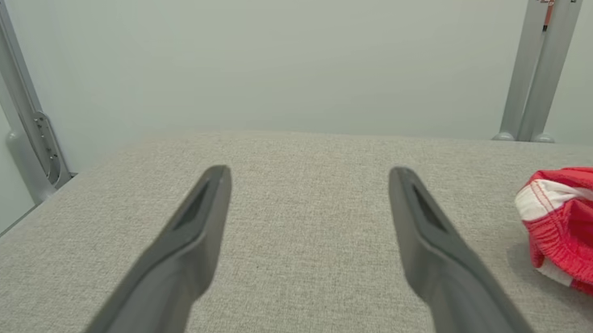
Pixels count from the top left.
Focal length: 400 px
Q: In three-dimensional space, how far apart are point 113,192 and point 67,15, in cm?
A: 56 cm
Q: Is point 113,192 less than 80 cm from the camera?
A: yes
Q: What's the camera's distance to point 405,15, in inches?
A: 25 in
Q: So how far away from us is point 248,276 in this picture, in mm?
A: 264 mm
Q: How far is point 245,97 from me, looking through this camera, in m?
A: 0.77 m
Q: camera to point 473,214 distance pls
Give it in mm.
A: 300 mm
